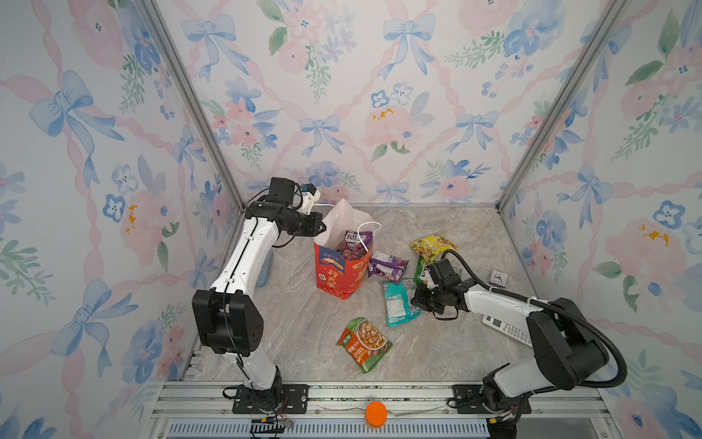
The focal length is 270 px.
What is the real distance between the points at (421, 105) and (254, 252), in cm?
75.3
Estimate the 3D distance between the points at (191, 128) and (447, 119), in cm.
87.7
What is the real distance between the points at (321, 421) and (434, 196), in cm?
95.4
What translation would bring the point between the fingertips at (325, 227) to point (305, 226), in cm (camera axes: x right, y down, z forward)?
-4.1, -0.2, -10.8
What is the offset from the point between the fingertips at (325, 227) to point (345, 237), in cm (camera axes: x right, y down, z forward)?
5.9, 3.3, 10.5
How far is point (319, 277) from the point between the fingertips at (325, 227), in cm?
16.9
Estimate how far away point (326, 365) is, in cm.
81.6
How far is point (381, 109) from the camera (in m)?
0.944
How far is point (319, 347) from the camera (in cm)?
84.7
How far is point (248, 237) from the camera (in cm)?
53.9
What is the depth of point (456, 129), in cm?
99.5
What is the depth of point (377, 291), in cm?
97.1
